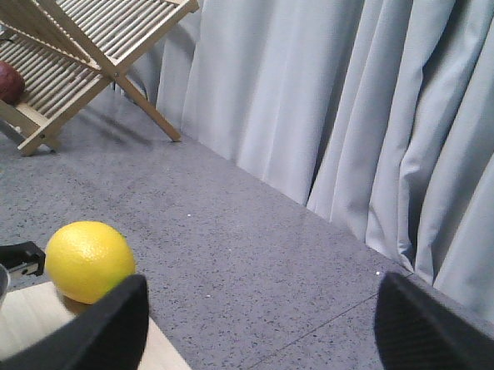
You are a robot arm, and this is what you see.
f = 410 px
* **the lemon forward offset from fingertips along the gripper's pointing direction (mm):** 190
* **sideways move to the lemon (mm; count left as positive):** +141
